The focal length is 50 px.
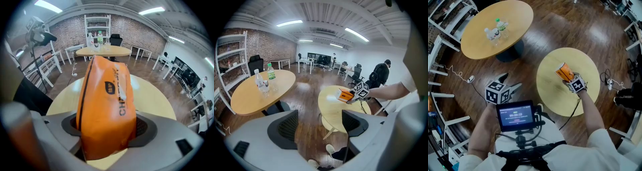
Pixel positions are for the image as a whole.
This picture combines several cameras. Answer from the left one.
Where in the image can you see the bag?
[107,100]

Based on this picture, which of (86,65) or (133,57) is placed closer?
(86,65)

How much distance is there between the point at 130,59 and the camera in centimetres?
255.6

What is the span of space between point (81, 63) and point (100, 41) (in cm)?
194.2

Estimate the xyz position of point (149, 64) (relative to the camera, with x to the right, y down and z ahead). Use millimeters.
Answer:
(2454, -1147, 2306)

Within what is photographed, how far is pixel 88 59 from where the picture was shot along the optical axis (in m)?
2.276

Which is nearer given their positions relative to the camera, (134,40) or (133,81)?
(133,81)

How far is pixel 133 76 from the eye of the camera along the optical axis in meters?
0.278

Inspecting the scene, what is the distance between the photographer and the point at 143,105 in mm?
155

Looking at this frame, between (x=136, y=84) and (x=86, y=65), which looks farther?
(x=86, y=65)

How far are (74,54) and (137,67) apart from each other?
343.4cm

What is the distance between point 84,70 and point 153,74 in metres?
2.727

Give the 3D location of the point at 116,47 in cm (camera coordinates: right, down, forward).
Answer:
(18.4, -73.6, 86.8)

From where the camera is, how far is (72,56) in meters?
2.211

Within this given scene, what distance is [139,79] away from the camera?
10.18 inches

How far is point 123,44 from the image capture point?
2.503 meters

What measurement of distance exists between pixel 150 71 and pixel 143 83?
92.64 inches

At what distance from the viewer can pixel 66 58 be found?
95.48 inches
